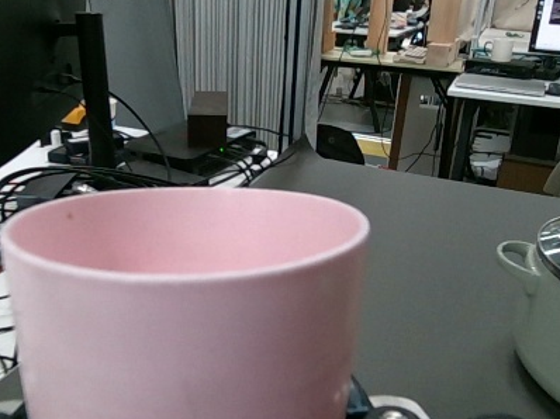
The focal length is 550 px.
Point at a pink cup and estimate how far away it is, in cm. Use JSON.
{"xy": [189, 346], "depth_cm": 7.6}
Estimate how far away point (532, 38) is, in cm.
228.7
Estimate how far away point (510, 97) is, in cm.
198.1
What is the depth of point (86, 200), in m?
0.127
